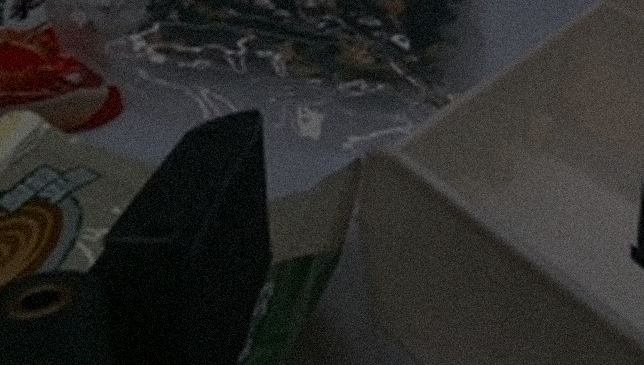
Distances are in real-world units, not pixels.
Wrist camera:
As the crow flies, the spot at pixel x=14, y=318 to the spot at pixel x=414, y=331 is 14.9cm.
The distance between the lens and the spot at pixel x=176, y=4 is 31.8cm.
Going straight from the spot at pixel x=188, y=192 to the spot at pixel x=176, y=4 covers 25.9cm.
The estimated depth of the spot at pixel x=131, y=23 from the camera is 31.9cm.
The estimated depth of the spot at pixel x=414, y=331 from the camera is 20.2cm.
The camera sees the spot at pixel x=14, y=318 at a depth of 6.6cm.
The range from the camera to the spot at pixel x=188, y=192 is 7.8cm.
